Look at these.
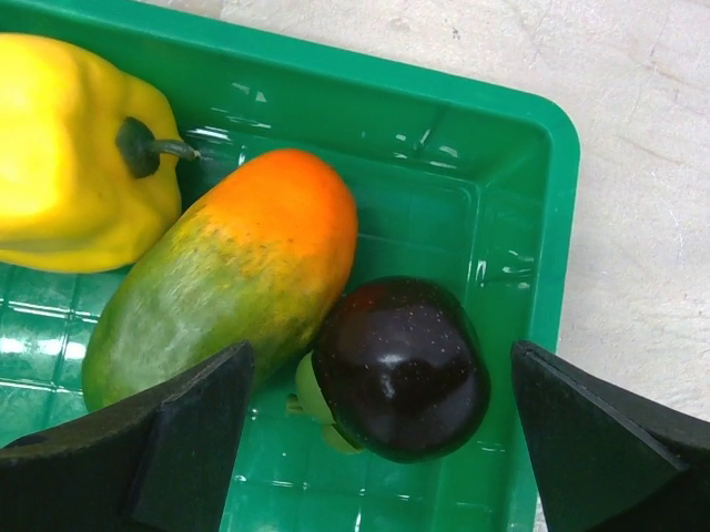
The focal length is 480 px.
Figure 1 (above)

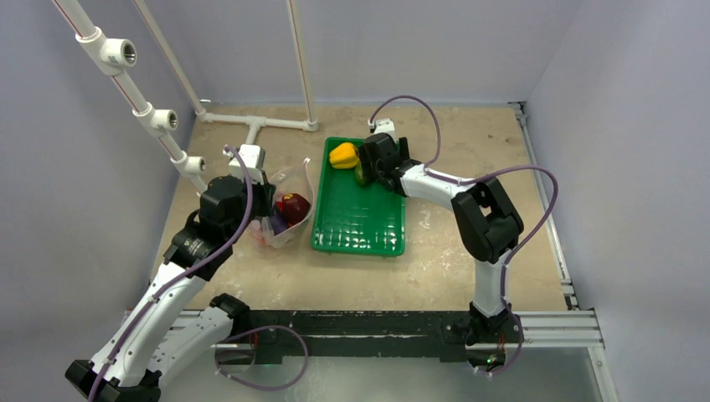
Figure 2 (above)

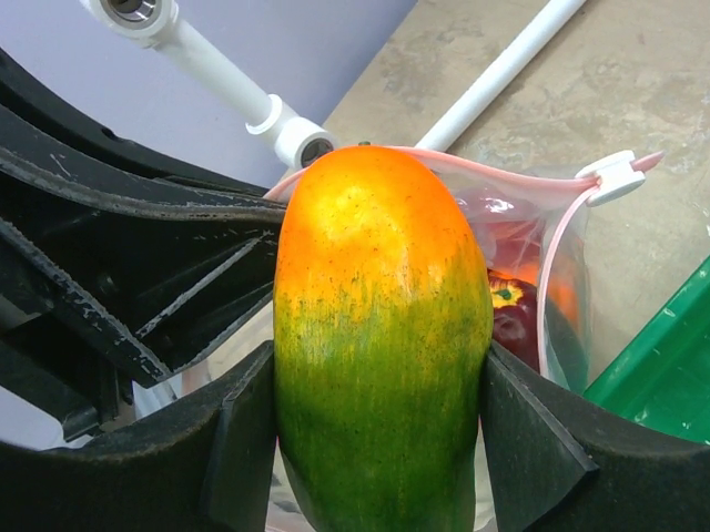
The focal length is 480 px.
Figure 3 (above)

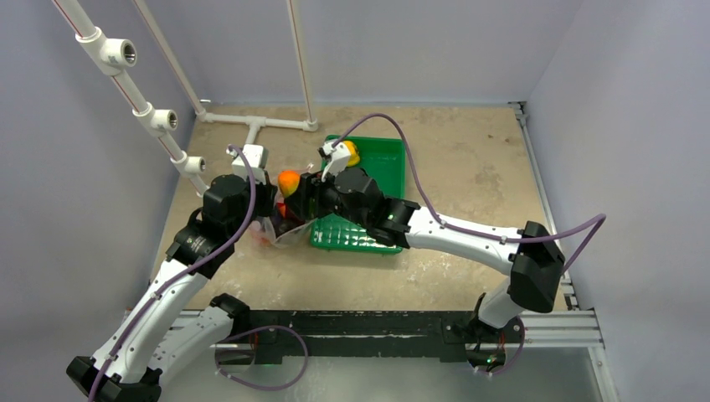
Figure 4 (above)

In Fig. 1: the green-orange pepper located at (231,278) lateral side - Left.
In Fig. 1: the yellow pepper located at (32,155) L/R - Left.
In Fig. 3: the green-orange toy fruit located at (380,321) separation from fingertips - 4.5 centimetres.
